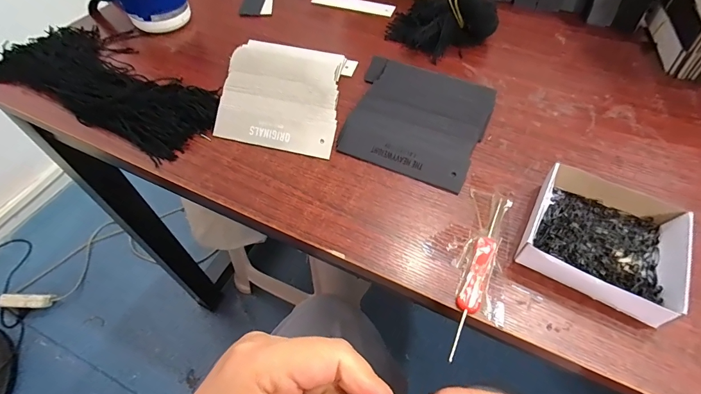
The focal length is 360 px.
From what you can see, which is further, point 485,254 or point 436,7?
point 436,7

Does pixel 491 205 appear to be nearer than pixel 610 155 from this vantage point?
Yes

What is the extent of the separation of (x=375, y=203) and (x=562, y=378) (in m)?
0.828

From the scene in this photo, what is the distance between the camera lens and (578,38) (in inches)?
19.27

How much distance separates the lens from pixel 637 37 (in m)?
0.504

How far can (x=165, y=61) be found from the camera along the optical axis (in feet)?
1.591

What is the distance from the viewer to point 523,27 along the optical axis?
508 mm

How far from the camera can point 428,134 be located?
35.9 centimetres

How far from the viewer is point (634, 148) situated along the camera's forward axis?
1.197 feet

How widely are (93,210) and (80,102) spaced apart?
3.164ft

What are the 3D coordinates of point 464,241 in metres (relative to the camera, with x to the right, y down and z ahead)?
(0.094, 0.037, 0.298)

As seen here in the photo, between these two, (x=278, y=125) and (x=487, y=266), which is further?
(x=278, y=125)

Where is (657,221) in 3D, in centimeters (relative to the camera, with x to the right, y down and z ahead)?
(25.7, 2.1, 30.0)

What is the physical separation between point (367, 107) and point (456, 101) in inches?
3.62

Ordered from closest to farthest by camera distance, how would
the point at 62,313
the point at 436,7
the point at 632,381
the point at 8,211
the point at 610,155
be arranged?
the point at 632,381 → the point at 610,155 → the point at 436,7 → the point at 62,313 → the point at 8,211

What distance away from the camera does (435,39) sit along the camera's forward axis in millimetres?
461

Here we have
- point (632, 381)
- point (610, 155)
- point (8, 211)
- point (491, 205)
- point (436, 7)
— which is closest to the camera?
point (632, 381)

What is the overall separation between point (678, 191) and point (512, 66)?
8.97 inches

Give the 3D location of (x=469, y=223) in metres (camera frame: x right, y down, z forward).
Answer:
(0.102, 0.023, 0.309)

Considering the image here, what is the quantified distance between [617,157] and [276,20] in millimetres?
478

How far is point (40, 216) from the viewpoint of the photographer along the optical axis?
1.198 metres

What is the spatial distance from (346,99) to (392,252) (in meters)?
0.207

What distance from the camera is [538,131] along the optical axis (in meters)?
0.381
